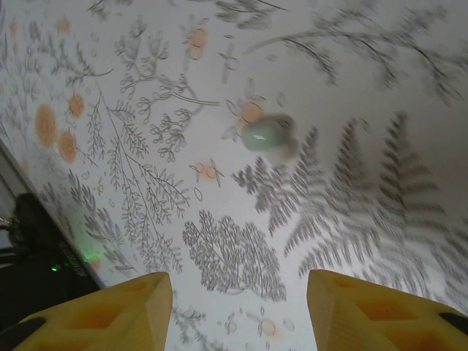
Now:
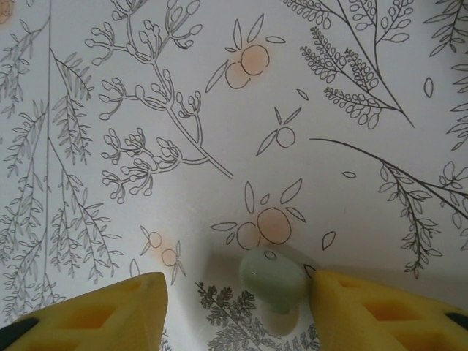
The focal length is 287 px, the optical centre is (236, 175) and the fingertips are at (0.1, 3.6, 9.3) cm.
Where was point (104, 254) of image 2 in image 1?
[179, 196]
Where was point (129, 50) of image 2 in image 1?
[141, 79]
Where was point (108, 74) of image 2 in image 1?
[137, 98]
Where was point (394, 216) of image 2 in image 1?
[305, 61]
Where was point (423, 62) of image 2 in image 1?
out of view
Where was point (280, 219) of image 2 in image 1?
[252, 107]
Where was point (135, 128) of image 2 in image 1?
[162, 115]
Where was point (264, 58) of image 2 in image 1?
[202, 34]
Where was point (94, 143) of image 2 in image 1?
[147, 139]
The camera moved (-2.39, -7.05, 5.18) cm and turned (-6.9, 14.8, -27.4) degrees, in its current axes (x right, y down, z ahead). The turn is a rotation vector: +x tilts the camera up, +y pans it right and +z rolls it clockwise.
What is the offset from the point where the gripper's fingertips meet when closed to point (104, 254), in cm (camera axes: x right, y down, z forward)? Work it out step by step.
Match in image 1: (179, 196)
Lens distortion: small
Without the rotation = (179, 196) rotated by (6.9, -14.8, 27.4) degrees = (103, 113)
Shift in y = 113 − 254 = -141 px
Pixels from centre = 113 − 175 = -62 px
Depth = (focal length × move down − pixels from centre × move ahead) / shift = (287 × (-7.05) − (-62) × 5.18) / (-141) = (-2023.35 − (-321.16)) / (-141) = -1702.19 / (-141) = 12.1 cm
Right of the camera = (x − centre x) × depth / focal length = (104 − 236) × 12.1 / 287 = -5.6 cm
Down from the camera = (y − centre y) × depth / focal length = (254 − 175) × 12.1 / 287 = 3.3 cm
Offset = (right, down, depth) − fingertips = (-5.6, 3.3, 12.1) − (0.1, 3.6, 9.3) = (-5.7, -0.3, 2.8) cm
Between the fingers? no
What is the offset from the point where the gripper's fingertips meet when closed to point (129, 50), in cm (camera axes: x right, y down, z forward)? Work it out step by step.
Match in image 1: (141, 79)
Lens distortion: small
Without the rotation = (141, 79) rotated by (6.9, -14.8, 27.4) degrees = (120, -32)
Shift in y = -32 − 50 = -82 px
Pixels from centre = -32 − 175 = -207 px
Depth = (focal length × move down − pixels from centre × move ahead) / shift = (287 × (-7.05) − (-207) × 5.18) / (-82) = (-2023.35 − (-1072.26)) / (-82) = -951.09 / (-82) = 11.6 cm
Right of the camera = (x − centre x) × depth / focal length = (129 − 236) × 11.6 / 287 = -4.3 cm
Down from the camera = (y − centre y) × depth / focal length = (50 − 175) × 11.6 / 287 = -5.1 cm
Offset = (right, down, depth) − fingertips = (-4.3, -5.1, 11.6) − (0.1, 3.6, 9.3) = (-4.4, -8.7, 2.3) cm
Between the fingers? no
